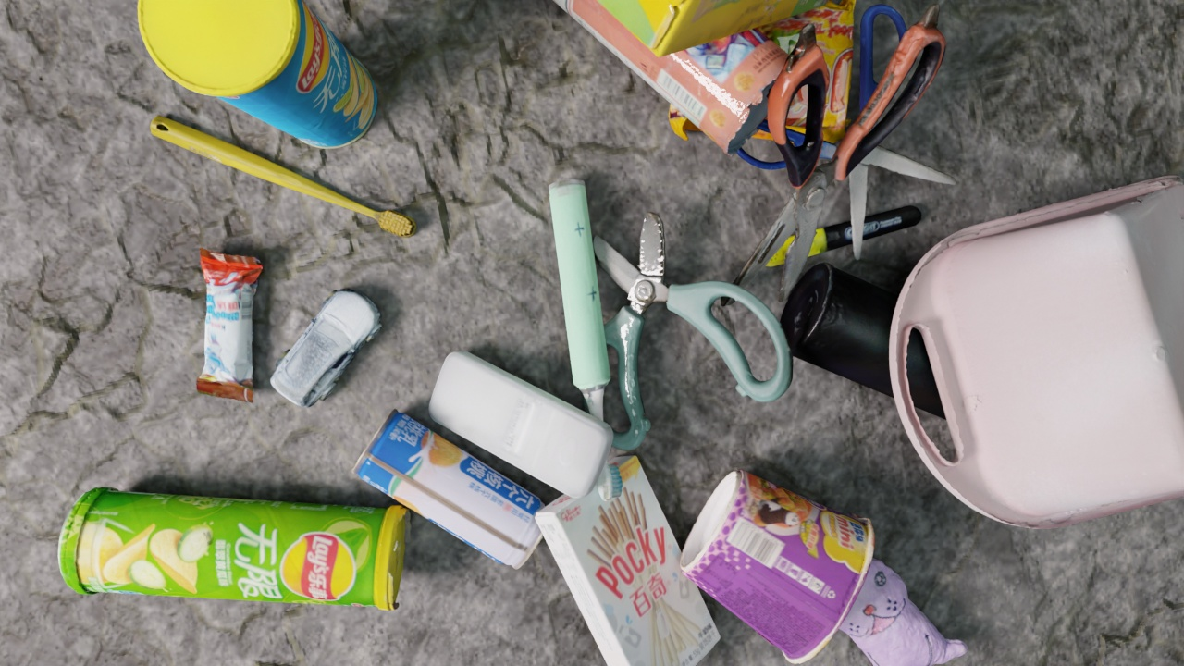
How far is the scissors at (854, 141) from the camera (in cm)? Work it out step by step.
Opposite edges: (936, 6), (737, 285)
Physical span parallel to the image plane: about 21.8 cm
Span in pixels = sqrt((936 - 737)^2 + (285 - 6)^2) = 343 px
Focal length: about 850 px
Distance from the camera = focal length * physical span / span in pixels = 850 * 21.8 / 343 = 54.0 cm
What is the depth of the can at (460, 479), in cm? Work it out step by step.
Opposite edges: (372, 440), (539, 542)
Physical span parallel to the image plane: about 13.7 cm
Span in pixels = sqrt((539 - 372)^2 + (542 - 440)^2) = 196 px
Distance from the camera = focal length * physical span / span in pixels = 850 * 13.7 / 196 = 59.4 cm
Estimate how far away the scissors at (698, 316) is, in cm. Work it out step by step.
Opposite edges: (646, 215), (644, 438)
Physical span parallel to the image plane: about 15.3 cm
Span in pixels = sqrt((646 - 644)^2 + (438 - 215)^2) = 223 px
Distance from the camera = focal length * physical span / span in pixels = 850 * 15.3 / 223 = 58.3 cm
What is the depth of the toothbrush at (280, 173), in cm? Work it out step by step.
Opposite edges: (149, 123), (414, 232)
Physical span parallel to the image plane: about 19.8 cm
Span in pixels = sqrt((414 - 149)^2 + (232 - 123)^2) = 287 px
Distance from the camera = focal length * physical span / span in pixels = 850 * 19.8 / 287 = 58.6 cm
